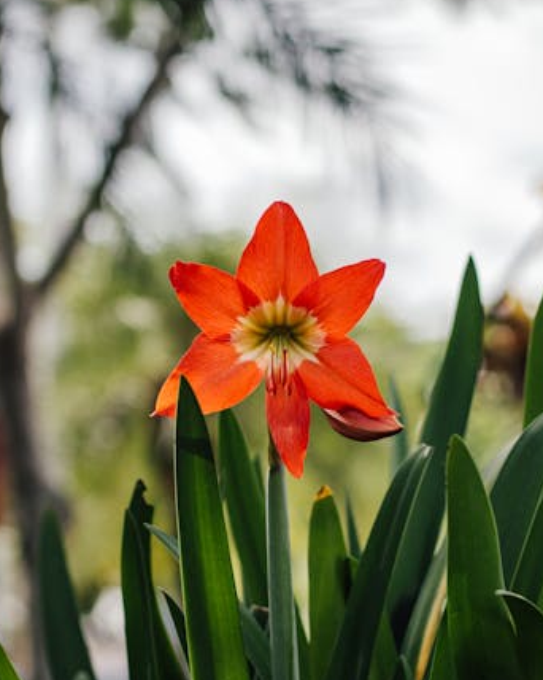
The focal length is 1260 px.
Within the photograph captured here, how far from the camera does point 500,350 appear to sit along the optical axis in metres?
2.50

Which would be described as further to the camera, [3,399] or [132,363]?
[132,363]

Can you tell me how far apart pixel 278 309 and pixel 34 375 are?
317cm

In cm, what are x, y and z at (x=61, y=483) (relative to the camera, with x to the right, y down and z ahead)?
(-62, 43, 374)

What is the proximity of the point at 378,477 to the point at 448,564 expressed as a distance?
12.3 metres

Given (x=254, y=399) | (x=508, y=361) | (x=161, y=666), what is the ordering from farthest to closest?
(x=254, y=399), (x=508, y=361), (x=161, y=666)

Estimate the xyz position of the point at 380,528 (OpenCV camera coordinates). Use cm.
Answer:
(6, 10, 69)

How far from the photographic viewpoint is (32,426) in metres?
3.67

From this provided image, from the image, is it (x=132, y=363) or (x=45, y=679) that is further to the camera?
(x=132, y=363)

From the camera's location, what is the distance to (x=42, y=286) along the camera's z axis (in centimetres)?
368

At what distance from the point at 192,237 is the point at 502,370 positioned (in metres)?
1.90

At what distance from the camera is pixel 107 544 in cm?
1199

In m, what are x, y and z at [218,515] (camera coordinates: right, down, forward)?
(-0.03, 0.09, 0.64)

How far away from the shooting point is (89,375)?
11.2 metres

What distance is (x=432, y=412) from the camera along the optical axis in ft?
2.67

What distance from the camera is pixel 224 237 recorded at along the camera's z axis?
456 inches

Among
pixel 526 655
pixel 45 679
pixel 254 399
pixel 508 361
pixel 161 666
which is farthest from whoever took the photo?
pixel 254 399

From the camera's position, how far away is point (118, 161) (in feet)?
12.0

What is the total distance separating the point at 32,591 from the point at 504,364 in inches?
65.6

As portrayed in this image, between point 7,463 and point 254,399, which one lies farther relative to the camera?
point 254,399

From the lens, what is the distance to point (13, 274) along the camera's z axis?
3697 millimetres

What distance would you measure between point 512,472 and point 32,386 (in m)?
3.09

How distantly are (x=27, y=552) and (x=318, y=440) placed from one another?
336 inches
